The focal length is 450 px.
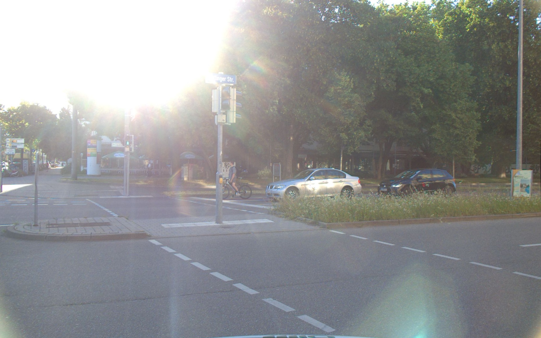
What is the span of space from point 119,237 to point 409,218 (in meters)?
6.97

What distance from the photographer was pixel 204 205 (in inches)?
701

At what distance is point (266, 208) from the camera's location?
51.4 feet

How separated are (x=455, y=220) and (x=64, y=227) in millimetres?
9465

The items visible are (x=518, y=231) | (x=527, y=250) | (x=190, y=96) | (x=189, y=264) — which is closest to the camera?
(x=189, y=264)

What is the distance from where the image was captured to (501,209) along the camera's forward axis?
42.8ft

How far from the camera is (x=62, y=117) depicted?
63.1m

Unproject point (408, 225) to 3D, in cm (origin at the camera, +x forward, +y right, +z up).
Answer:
(1111, 326, -138)

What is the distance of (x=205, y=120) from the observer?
1111 inches

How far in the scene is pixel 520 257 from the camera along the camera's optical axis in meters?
7.71

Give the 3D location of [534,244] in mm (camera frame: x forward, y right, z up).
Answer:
(8887, 5072, -1454)

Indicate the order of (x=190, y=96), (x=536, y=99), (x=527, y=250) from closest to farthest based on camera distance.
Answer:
1. (x=527, y=250)
2. (x=190, y=96)
3. (x=536, y=99)

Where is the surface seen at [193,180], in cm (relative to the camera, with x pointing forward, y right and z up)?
(3465, -619, -104)

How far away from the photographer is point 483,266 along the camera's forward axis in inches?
276

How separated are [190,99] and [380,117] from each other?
1433 centimetres

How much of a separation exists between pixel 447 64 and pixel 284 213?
89.6 feet

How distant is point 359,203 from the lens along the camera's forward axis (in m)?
11.6

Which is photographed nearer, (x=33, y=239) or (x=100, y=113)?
(x=33, y=239)

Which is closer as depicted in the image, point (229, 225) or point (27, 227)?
point (27, 227)

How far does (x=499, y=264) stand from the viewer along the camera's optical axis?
717 cm

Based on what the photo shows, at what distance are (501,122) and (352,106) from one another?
2030 centimetres

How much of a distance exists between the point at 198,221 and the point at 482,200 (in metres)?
8.36

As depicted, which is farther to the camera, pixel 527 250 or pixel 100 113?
pixel 100 113
